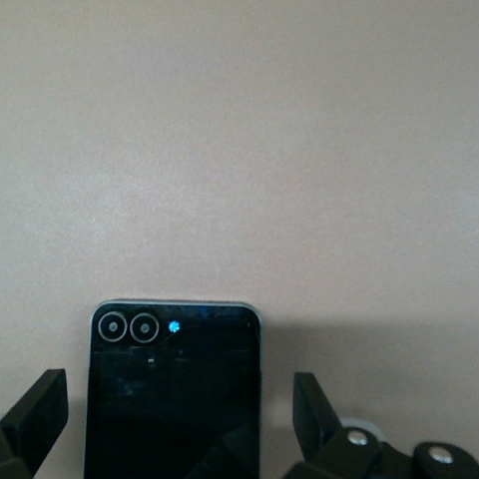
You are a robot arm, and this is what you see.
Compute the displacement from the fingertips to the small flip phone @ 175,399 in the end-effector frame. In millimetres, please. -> 3 millimeters left; 5 millimeters down; 6 millimeters back
